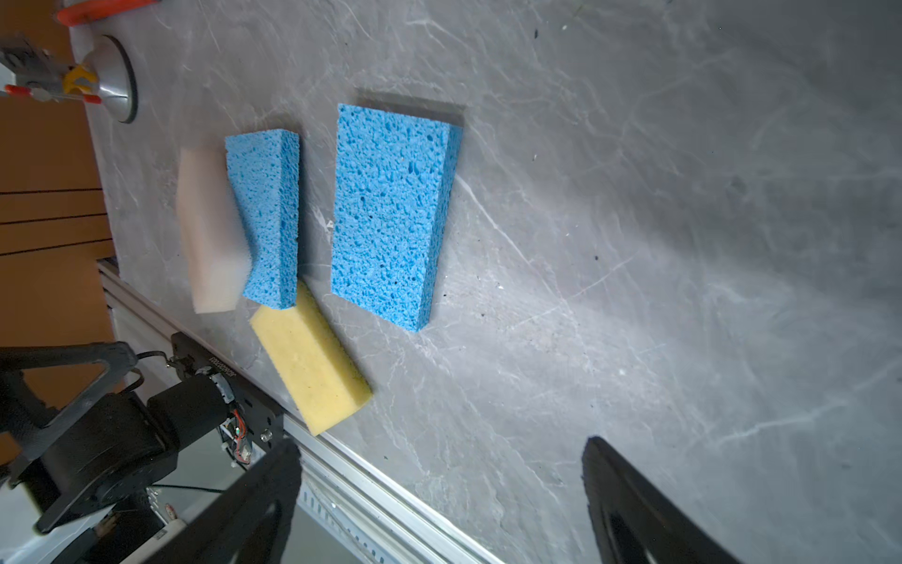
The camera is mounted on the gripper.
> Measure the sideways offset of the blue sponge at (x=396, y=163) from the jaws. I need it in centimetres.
Estimate: 2.3 cm to the left.
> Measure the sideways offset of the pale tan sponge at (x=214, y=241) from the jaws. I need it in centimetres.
Estimate: 15.8 cm to the left.
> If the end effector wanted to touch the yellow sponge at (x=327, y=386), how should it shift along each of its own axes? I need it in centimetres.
Go 9.0 cm to the left, 10.5 cm down and 13.0 cm forward.
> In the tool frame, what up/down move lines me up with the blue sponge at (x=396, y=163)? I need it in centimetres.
In the tool frame, the vertical correction needed to align with the blue sponge at (x=396, y=163) is 5.8 cm up.
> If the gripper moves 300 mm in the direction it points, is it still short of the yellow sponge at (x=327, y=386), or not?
No.
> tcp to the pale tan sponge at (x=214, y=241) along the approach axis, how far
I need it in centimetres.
15.0 cm forward.
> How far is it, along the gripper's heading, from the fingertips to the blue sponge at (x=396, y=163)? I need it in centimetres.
Around 12.9 cm to go.
